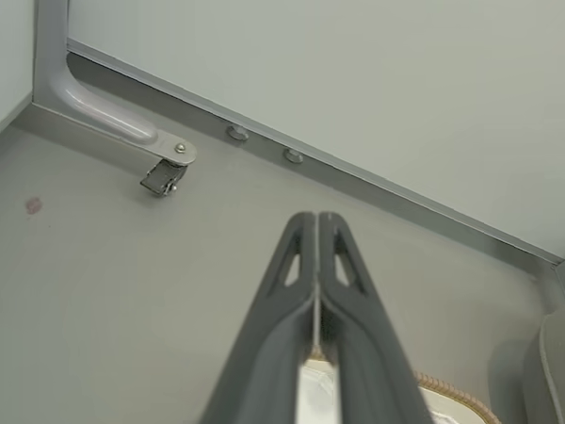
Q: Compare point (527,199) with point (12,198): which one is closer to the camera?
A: point (12,198)
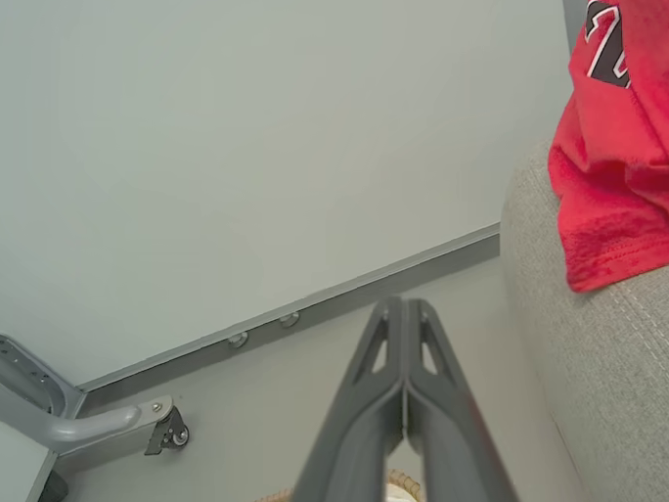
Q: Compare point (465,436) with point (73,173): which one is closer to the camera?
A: point (465,436)
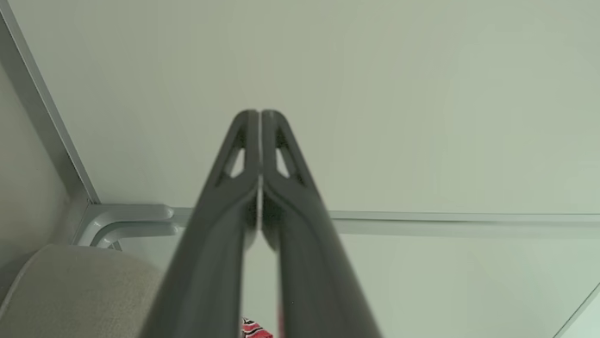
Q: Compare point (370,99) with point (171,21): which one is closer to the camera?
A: point (171,21)
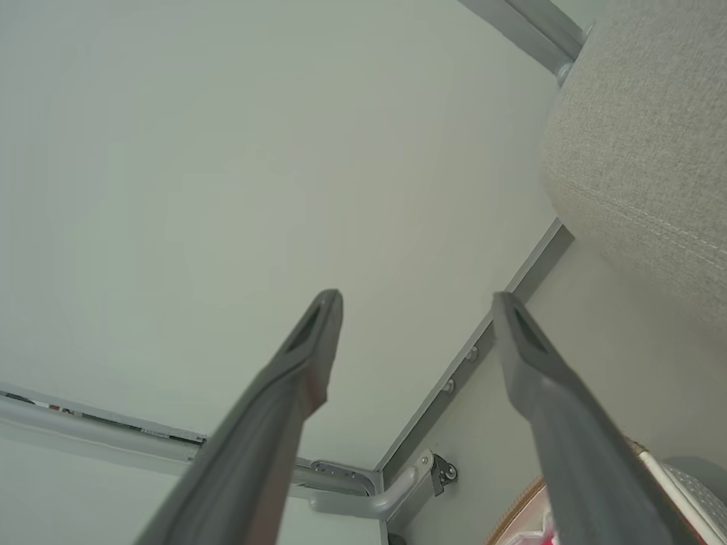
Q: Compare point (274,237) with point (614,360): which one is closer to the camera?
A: point (614,360)
